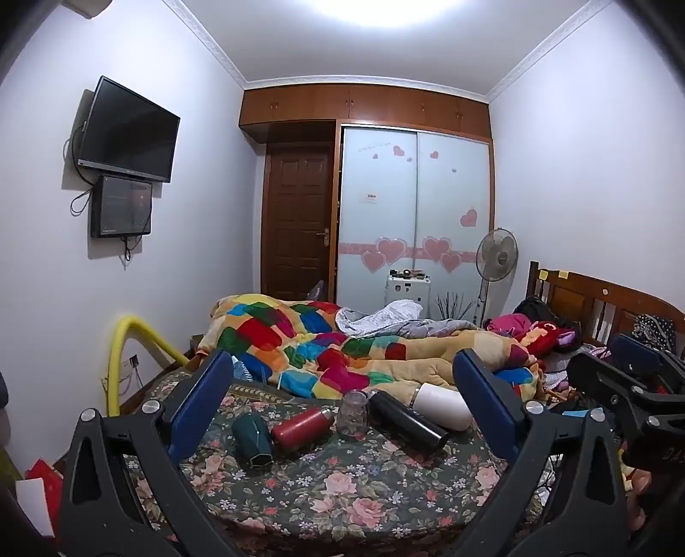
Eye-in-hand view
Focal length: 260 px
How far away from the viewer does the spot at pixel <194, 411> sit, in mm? Approx. 73 mm.
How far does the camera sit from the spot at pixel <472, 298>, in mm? Approx. 2358 mm.
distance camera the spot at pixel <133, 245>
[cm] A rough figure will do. Approx. 110 cm.
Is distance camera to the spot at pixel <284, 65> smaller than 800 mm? No.
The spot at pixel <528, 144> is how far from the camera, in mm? Approx. 1522 mm.
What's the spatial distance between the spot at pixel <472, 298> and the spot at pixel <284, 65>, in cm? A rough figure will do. Approx. 289 cm.
